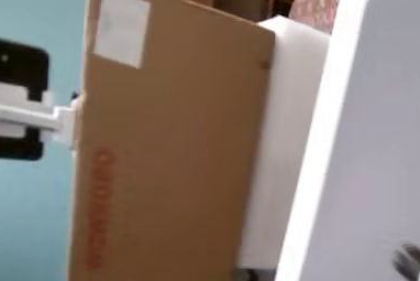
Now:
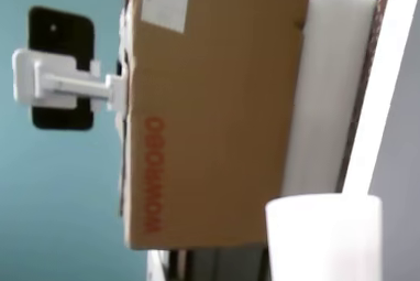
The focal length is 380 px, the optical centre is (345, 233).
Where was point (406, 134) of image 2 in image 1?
[339, 187]
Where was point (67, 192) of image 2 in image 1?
[54, 218]
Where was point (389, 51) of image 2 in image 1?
[330, 97]
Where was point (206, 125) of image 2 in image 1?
[158, 162]
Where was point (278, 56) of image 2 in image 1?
[242, 97]
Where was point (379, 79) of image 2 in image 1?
[321, 126]
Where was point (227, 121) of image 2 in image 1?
[182, 159]
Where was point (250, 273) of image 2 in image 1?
out of view
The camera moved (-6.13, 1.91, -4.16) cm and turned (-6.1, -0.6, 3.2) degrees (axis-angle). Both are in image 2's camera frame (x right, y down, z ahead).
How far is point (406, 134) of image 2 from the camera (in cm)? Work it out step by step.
Match in image 1: (339, 187)
Lens distortion: small
Corrected for the turn = (339, 187) rotated by (6.1, 0.6, -3.2) degrees = (339, 146)
Parallax in x = 339 - 406 = -67 px
Pixels from centre = 339 - 345 = -6 px
Depth = (focal length * move right - pixels from centre * move ahead) / parallax = (380 * (-6.13) - (-6) * (-4.16)) / (-67) = (-2329.4 - 24.96) / (-67) = -2354.36 / (-67) = 35.1 cm
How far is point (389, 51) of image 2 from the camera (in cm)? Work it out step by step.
Match in image 1: (330, 97)
Lens distortion: small
Corrected for the turn = (330, 97) rotated by (6.1, 0.6, -3.2) degrees = (324, 50)
Parallax in x = 324 - 389 = -65 px
Pixels from centre = 324 - 345 = -21 px
Depth = (focal length * move right - pixels from centre * move ahead) / parallax = (380 * (-6.13) - (-21) * (-4.16)) / (-65) = (-2329.4 - 87.36) / (-65) = -2416.76 / (-65) = 37.2 cm
